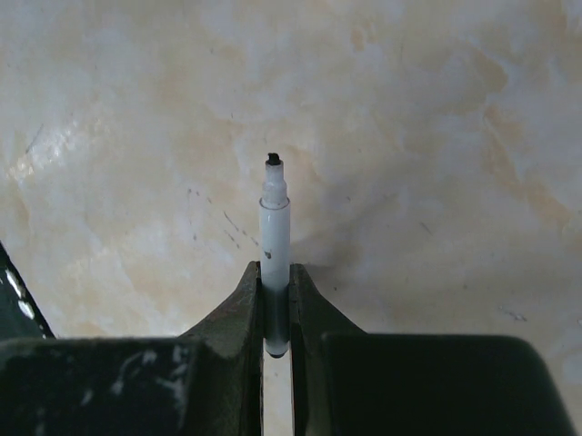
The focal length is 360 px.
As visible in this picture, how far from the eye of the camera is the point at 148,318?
18.2 centimetres

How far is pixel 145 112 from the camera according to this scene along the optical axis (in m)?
0.15

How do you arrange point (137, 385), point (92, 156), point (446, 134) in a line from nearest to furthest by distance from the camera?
point (137, 385) < point (446, 134) < point (92, 156)

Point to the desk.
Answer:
(436, 136)

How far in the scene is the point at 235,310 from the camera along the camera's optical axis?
9.4cm

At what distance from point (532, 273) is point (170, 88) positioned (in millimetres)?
157

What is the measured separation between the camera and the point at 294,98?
135 mm

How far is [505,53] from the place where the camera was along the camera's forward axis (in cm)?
11.3

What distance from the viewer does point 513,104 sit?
0.380 ft

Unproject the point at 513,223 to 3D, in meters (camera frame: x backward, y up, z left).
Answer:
(-0.124, -0.001, -0.078)

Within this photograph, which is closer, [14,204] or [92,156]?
[92,156]

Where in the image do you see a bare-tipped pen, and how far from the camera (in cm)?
(275, 218), 10.5 cm

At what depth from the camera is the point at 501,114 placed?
0.385 ft

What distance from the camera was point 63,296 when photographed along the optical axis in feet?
0.64

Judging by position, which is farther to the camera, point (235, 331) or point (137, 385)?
point (235, 331)

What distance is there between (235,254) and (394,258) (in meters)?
0.07

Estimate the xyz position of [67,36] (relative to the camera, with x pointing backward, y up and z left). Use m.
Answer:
(-0.155, 0.081, 0.098)

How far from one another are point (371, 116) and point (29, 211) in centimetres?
18.1

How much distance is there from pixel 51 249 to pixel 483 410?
0.22 metres
